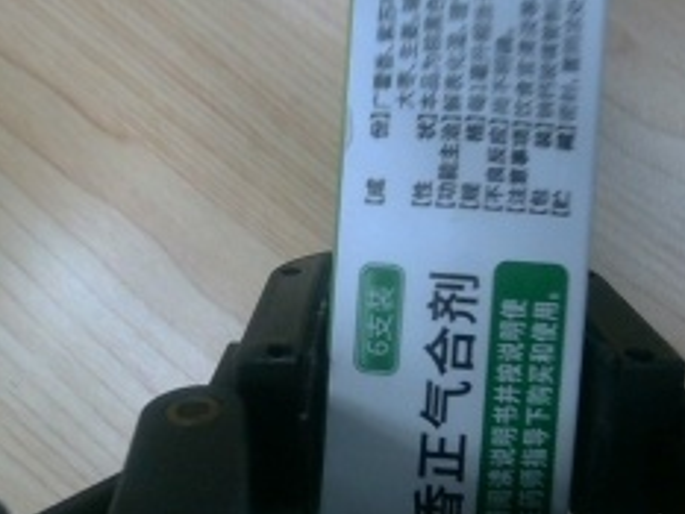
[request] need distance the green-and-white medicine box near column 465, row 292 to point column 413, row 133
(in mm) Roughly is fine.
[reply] approx. 19 mm
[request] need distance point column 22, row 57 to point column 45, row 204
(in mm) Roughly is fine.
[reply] approx. 38 mm
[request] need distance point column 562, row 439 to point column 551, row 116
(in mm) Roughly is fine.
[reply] approx. 37 mm
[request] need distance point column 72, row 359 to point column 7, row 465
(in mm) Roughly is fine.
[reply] approx. 33 mm
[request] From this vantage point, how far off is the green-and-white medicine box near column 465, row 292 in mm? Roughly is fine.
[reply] approx. 73 mm
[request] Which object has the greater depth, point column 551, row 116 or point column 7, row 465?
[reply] point column 7, row 465
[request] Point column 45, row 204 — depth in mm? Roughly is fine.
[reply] approx. 167 mm
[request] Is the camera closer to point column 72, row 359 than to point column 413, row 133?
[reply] nope
